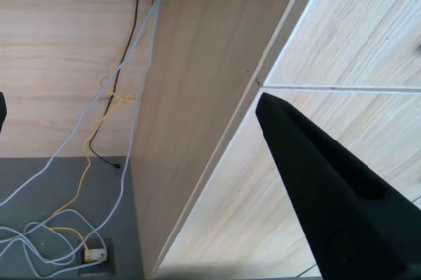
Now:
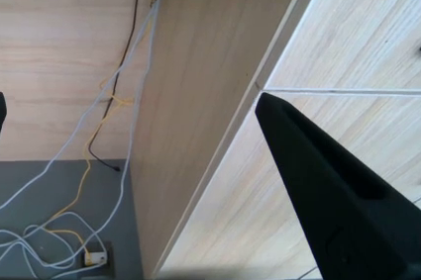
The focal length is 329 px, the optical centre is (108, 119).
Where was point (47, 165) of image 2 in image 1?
[47, 162]
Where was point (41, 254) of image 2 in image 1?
[41, 251]
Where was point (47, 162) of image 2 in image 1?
[47, 159]
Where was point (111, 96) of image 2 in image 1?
[111, 93]
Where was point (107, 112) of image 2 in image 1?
[108, 109]
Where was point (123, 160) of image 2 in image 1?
[123, 158]
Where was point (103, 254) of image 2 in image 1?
[103, 251]
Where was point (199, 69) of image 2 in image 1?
[200, 66]
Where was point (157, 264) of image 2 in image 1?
[156, 261]
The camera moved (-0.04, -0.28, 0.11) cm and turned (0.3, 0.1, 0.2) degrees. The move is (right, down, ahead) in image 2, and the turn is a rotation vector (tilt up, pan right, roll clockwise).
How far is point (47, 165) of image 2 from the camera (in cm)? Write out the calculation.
Match in image 1: (47, 162)
Lens distortion: small
With the camera's turn undone = (47, 162) rotated by (-0.3, -0.1, -0.2) degrees = (47, 164)
Disparity in y = 164 − 165 = -1 px, too small to triangulate
Depth ≈ 116.6 cm
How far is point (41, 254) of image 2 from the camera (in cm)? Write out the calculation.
Match in image 1: (41, 251)
Lens distortion: small
With the camera's turn undone = (41, 251) rotated by (-0.3, -0.1, -0.2) degrees = (41, 253)
Disparity in y = 253 − 254 = -1 px, too small to triangulate
Depth ≈ 100.0 cm
